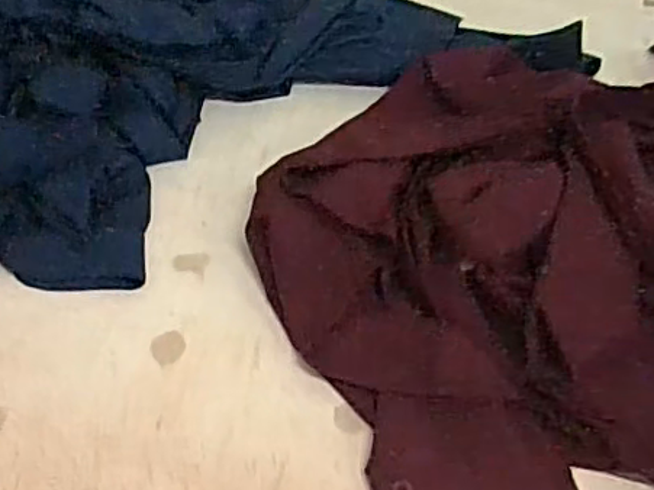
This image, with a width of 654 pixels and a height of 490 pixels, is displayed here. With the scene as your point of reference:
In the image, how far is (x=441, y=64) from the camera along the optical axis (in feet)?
2.56

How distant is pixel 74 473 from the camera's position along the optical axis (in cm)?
47.6

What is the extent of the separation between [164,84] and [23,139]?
13.9cm

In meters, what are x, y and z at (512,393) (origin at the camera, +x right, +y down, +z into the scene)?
(0.109, 0.092, 0.553)

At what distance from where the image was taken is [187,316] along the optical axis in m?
0.58

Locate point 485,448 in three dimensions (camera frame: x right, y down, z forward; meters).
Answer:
(0.090, 0.123, 0.536)

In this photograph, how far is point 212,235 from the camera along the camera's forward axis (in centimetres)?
63.6

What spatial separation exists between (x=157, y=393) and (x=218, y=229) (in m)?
0.16

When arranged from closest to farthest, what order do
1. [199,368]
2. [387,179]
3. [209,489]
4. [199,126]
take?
1. [209,489]
2. [199,368]
3. [387,179]
4. [199,126]

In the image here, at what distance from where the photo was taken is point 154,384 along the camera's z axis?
1.752 feet

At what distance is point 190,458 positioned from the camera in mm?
502

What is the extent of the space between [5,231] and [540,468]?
0.39 m

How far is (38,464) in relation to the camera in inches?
18.63

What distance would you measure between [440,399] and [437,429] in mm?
21

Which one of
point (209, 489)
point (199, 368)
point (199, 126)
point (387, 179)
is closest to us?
point (209, 489)

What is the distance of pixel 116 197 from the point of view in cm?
61.9

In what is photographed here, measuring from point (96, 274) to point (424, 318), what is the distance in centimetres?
23.0

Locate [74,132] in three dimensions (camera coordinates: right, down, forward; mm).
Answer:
(-205, -92, 637)

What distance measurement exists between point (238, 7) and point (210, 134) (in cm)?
15.4

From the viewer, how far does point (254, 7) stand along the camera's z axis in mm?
808

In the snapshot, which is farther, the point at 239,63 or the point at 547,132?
the point at 239,63

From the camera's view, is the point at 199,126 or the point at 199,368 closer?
the point at 199,368
